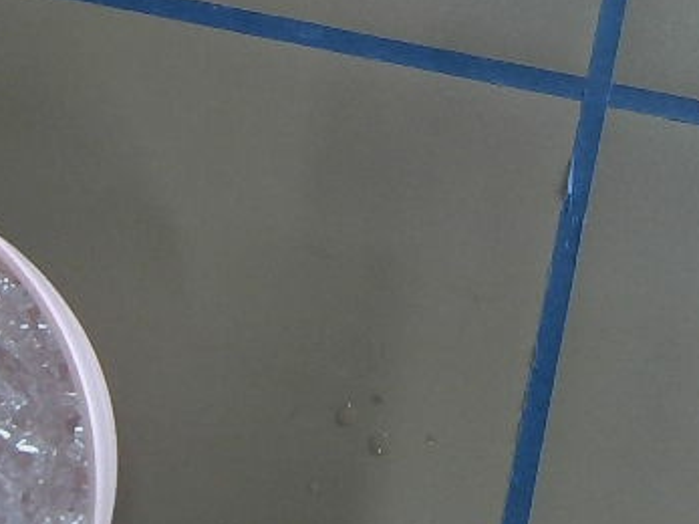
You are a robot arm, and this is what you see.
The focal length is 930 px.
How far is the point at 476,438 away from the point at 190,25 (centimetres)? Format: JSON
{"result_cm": 20.5}
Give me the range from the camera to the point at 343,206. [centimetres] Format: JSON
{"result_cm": 37.9}
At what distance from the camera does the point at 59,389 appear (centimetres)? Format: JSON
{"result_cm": 34.9}
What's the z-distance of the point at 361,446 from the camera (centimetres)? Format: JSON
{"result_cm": 37.4}
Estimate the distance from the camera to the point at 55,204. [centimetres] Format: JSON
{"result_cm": 39.0}
